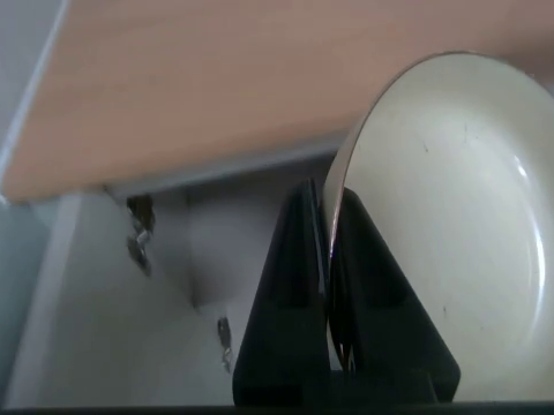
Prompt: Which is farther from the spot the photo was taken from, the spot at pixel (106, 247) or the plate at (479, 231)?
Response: The spot at pixel (106, 247)

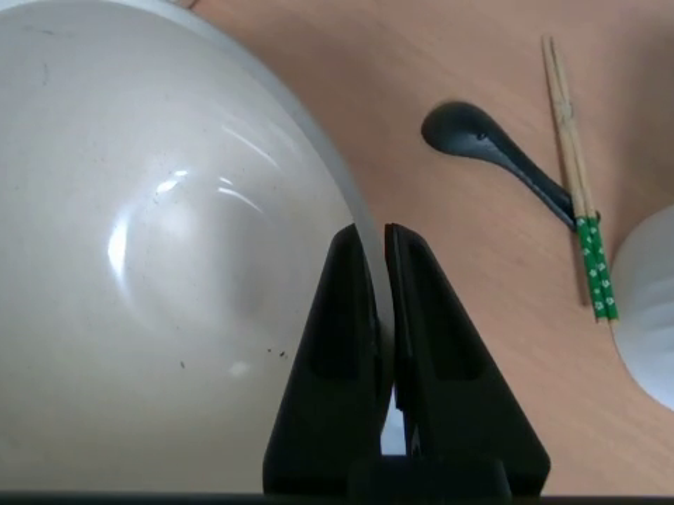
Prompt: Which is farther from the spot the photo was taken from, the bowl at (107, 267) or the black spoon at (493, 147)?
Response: The black spoon

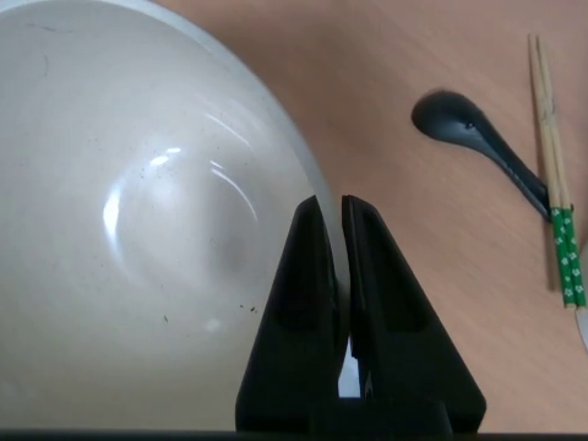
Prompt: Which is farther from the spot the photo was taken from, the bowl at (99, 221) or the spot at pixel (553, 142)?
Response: The spot at pixel (553, 142)

